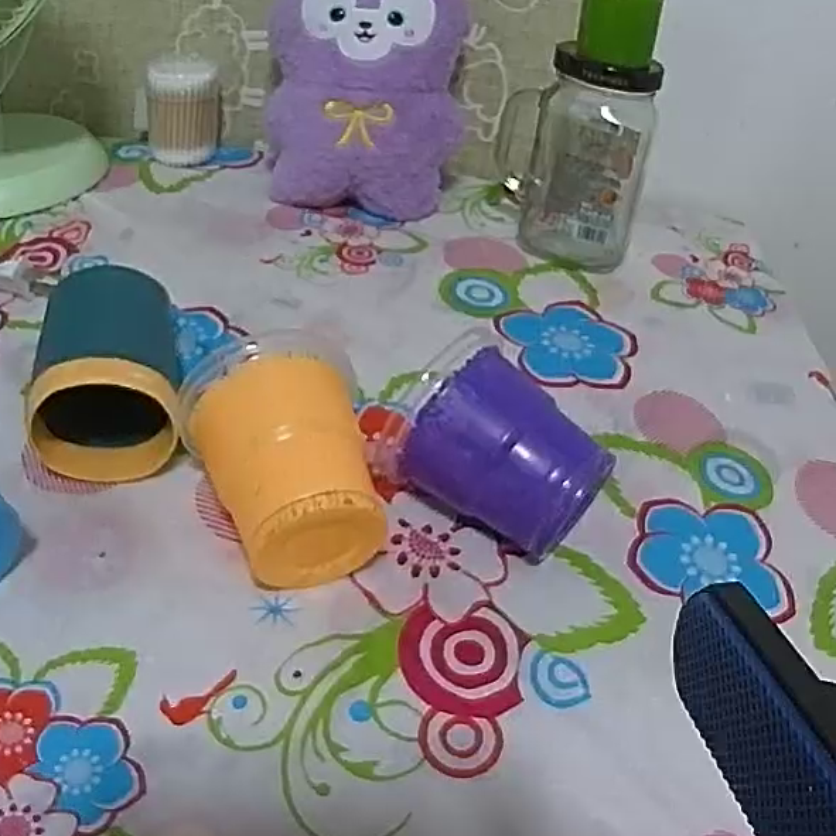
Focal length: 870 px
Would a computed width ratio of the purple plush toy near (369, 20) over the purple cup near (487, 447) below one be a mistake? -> Yes
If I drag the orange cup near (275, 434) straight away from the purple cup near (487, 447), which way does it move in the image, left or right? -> Left
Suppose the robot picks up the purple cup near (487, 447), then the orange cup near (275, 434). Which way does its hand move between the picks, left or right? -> Left
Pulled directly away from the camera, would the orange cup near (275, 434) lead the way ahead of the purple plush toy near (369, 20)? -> No
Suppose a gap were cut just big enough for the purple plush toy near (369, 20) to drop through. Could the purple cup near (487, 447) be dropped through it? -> Yes
